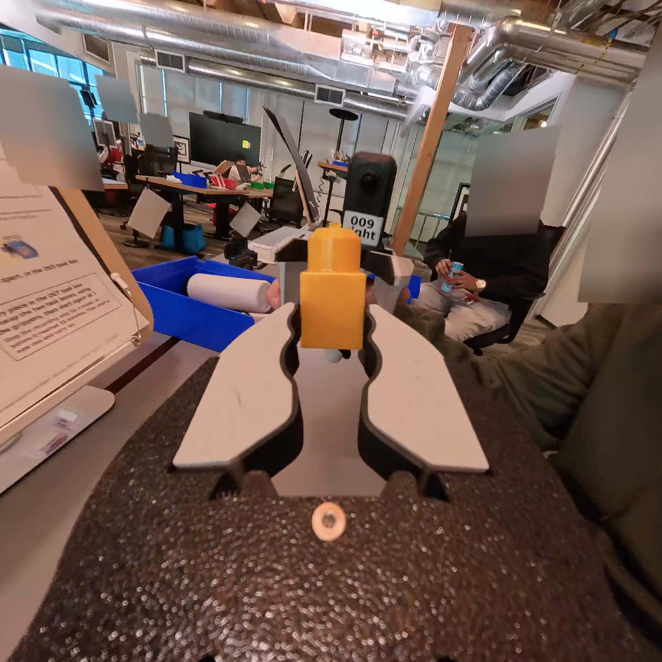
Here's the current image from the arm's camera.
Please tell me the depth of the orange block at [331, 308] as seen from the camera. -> ~5 inches
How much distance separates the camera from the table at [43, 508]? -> ~10 inches
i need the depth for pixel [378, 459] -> ~3 inches
